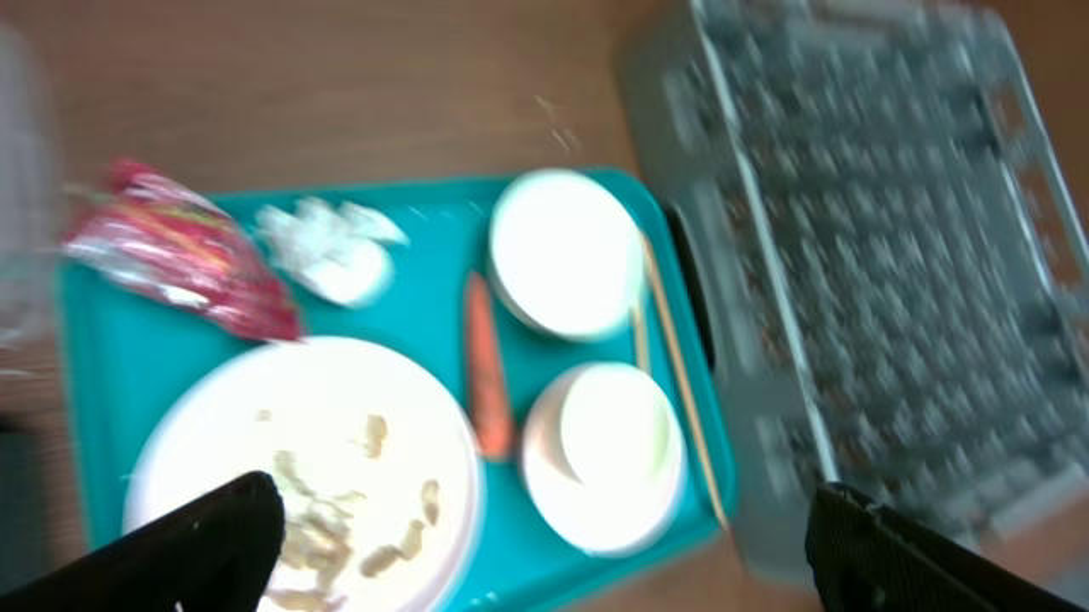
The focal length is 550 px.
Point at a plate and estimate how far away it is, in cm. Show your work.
Pixel: (293, 396)
Edges: (172, 407), (480, 522)
Span in the image = √((480 - 172)² + (522 - 407)²) = 329 px
Actual span ≈ 18.8 cm
Depth = focal length · actual span / span in the image = 550 · 18.8 / 329 = 31.4 cm
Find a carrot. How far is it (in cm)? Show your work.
Pixel: (489, 402)
Edges: (467, 284), (499, 459)
Span in the image = √((499 - 467)² + (459 - 284)²) = 178 px
Actual span ≈ 12.2 cm
Depth = focal length · actual span / span in the image = 550 · 12.2 / 178 = 37.7 cm
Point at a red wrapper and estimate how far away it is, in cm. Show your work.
Pixel: (160, 240)
Edges: (173, 305), (224, 214)
Span in the image = √((224 - 173)² + (305 - 214)²) = 104 px
Actual span ≈ 5.9 cm
Depth = focal length · actual span / span in the image = 550 · 5.9 / 104 = 31.2 cm
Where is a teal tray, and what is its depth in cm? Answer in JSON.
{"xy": [142, 349], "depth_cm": 31.1}
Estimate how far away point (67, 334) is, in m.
0.288
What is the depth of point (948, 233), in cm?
63.6
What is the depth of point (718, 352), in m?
0.447
